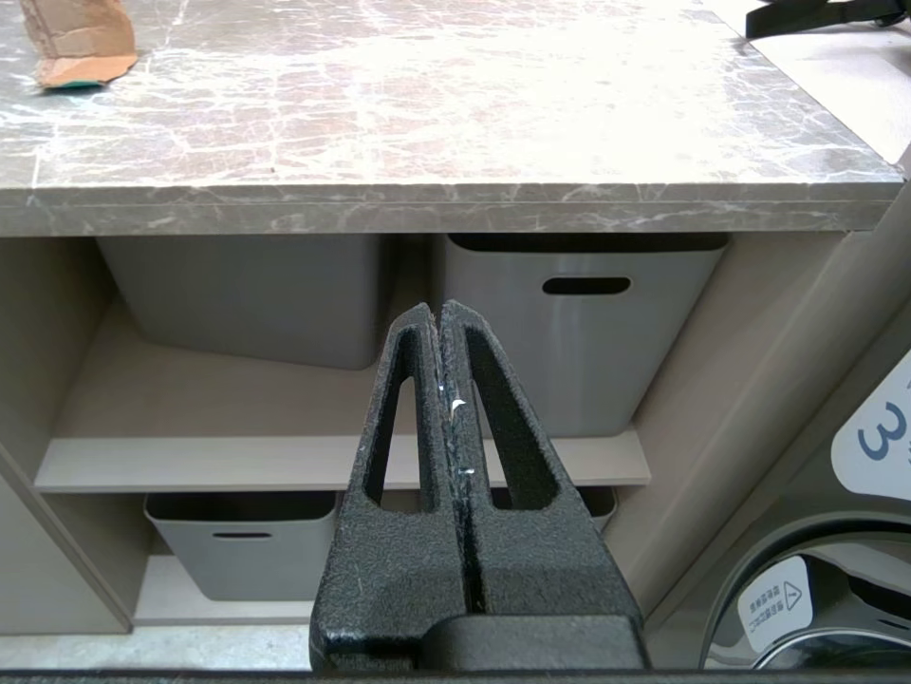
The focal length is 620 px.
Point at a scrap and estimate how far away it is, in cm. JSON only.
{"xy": [79, 44], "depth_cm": 49.5}
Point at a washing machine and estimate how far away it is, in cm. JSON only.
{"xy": [868, 532], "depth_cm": 41.6}
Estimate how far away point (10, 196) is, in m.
0.37
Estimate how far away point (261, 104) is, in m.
0.44
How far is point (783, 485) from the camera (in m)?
0.55
